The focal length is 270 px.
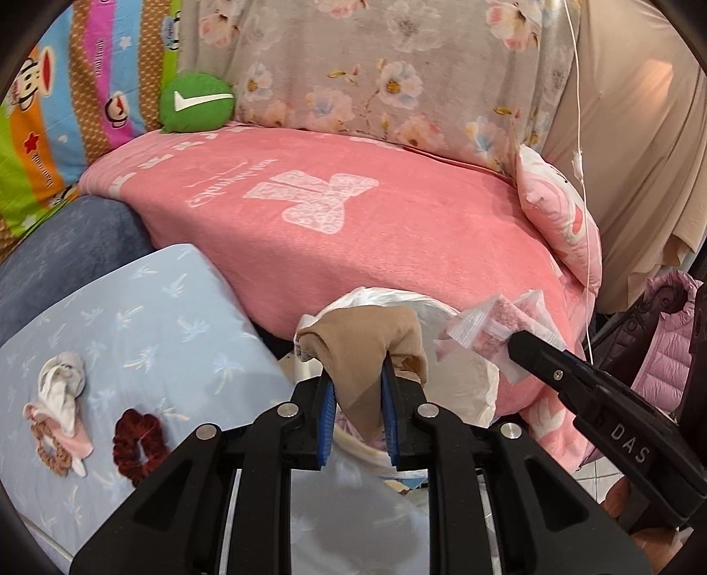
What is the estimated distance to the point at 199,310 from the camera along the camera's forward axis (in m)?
0.33

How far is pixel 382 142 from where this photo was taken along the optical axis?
0.89 meters

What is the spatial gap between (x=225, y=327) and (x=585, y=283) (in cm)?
86.5

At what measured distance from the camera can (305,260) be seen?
41.7 centimetres

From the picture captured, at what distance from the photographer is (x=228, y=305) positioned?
347mm

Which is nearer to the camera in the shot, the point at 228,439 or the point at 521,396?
the point at 228,439

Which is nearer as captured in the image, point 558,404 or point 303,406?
point 303,406

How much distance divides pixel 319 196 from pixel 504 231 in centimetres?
41.4

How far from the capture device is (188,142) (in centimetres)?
71.4

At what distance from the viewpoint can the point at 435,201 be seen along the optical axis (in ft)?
1.93

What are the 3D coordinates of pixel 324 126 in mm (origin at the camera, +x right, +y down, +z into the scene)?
(-134, -627, 908)

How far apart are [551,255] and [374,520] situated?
687 mm

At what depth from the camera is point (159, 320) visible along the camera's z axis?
0.30m

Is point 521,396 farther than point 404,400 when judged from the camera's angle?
Yes

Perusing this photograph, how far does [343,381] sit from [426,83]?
3.079 ft

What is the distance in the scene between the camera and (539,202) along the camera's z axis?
19.57 inches

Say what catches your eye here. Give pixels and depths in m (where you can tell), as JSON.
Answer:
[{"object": "pink blanketed sofa", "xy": [354, 221], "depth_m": 0.467}, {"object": "blue table", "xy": [146, 319], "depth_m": 0.294}, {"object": "green cushion", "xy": [197, 104], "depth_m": 0.784}, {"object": "brown scrunchie", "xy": [51, 451]}, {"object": "dark red scrunchie", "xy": [135, 447]}, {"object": "white-lined trash bin", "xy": [460, 376], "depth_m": 0.380}]

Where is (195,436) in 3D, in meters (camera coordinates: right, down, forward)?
(-0.048, 0.043, 0.061)
